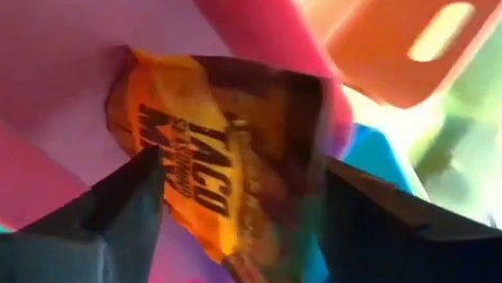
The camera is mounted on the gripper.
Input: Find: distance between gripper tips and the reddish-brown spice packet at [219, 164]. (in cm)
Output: About 0.6 cm.
